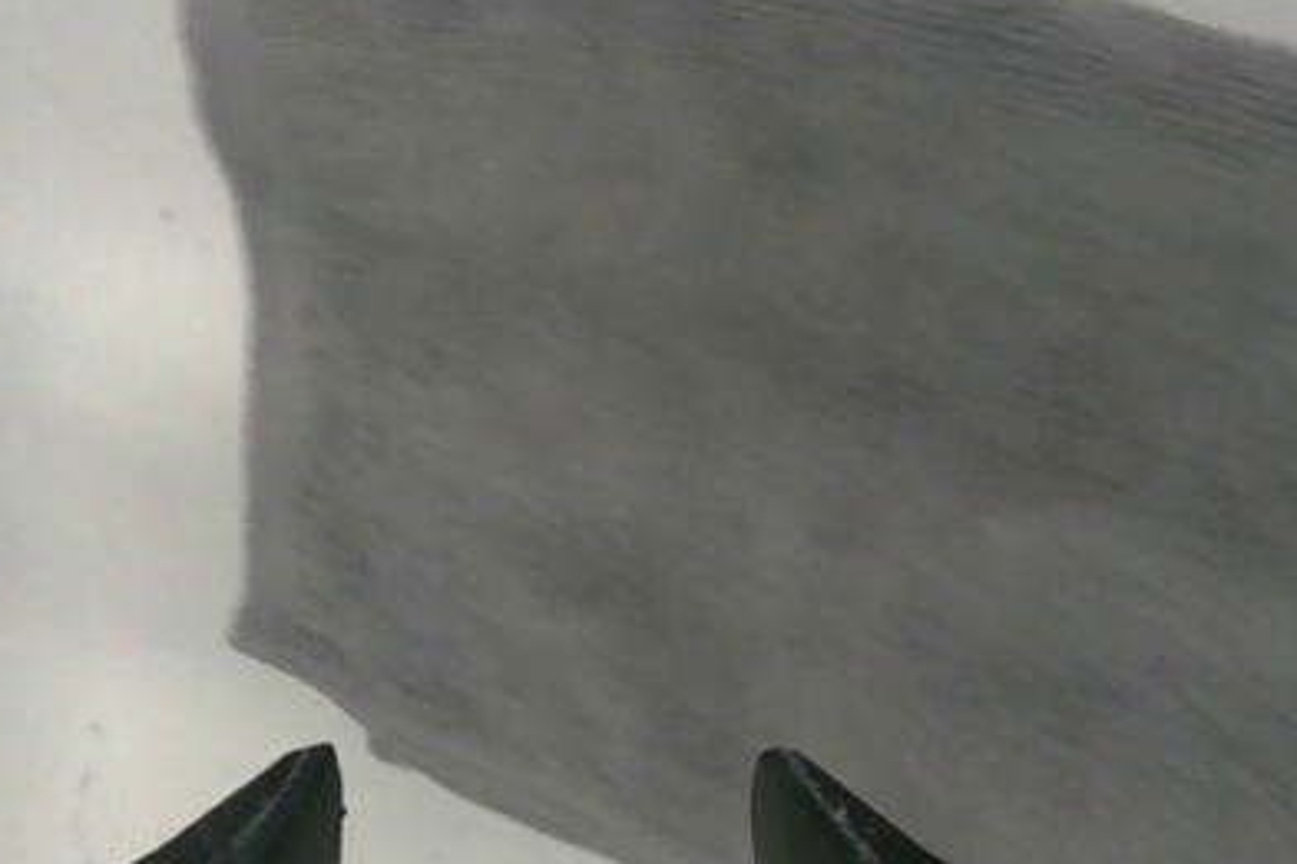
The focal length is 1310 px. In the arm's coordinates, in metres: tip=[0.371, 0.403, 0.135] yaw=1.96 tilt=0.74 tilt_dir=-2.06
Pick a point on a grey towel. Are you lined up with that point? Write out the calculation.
Grey towel: at (1033, 405)
Going straight down, the gripper lands at: (862, 541)
Error right in the picture ≈ 0.028 m
Error up in the picture ≈ 0.029 m
Picture right, in the arm's axes = (cos(yaw), sin(yaw)) = (cos(1.96), sin(1.96)) = (-0.379, 0.925)
Picture up, in the arm's axes = (-sin(yaw), cos(yaw)) = (-0.925, -0.379)
Move = error right × picture right + error up × picture up = 0.028 × (-0.379, 0.925) + 0.029 × (-0.925, -0.379) = (-0.037, 0.015) m
Target = tip + move = (0.371, 0.403) + (-0.037, 0.015) = (0.334, 0.418) m
Distance to move = √((-0.037)² + 0.015²) = 0.040 m
Lined up (within 0.02 m)? 0.040 ≥ 0.02, so no
